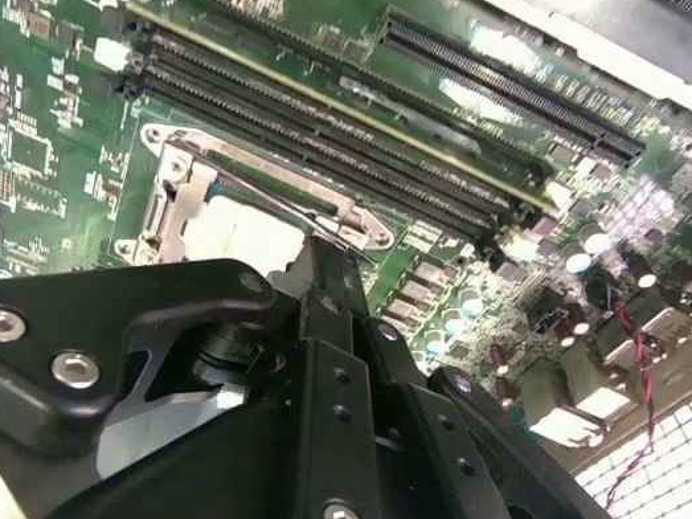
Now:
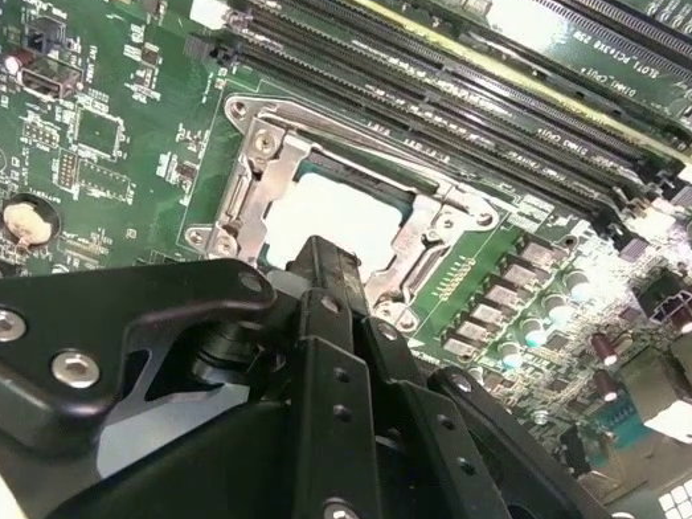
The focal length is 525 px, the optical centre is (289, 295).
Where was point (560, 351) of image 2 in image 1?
[463, 359]
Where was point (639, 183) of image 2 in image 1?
[510, 212]
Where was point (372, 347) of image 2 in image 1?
on the gripper
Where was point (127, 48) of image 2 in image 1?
[50, 78]
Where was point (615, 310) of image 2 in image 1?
[508, 323]
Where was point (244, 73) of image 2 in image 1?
[155, 104]
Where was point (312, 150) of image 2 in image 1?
[219, 174]
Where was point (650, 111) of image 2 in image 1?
[516, 149]
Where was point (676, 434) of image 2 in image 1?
[559, 438]
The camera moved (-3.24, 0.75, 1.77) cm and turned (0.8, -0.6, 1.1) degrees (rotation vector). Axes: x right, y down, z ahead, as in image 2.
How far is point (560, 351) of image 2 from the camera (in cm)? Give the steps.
In image 1: (463, 359)
Lens distortion: small
Corrected for the turn = (463, 359) rotated by (-0.8, 0.6, -1.1) degrees = (471, 363)
Shift in x = 471 - 560 = -89 px
Pixels from centre = 471 - 289 = 182 px
Depth = (focal length * move right - pixels from centre * move ahead) / shift = (525 * (-3.24) - 182 * 1.77) / (-89) = (-1701 - 322.14) / (-89) = -2023.14 / (-89) = 22.7 cm
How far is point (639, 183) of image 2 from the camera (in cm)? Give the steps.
In image 1: (510, 212)
Lens distortion: small
Corrected for the turn = (510, 212) rotated by (-0.8, 0.6, -1.1) degrees = (514, 215)
Shift in x = 514 - 639 = -125 px
Pixels from centre = 514 - 289 = 225 px
Depth = (focal length * move right - pixels from centre * move ahead) / shift = (525 * (-3.24) - 225 * 1.77) / (-125) = (-1701 - 398.25) / (-125) = -2099.25 / (-125) = 16.8 cm
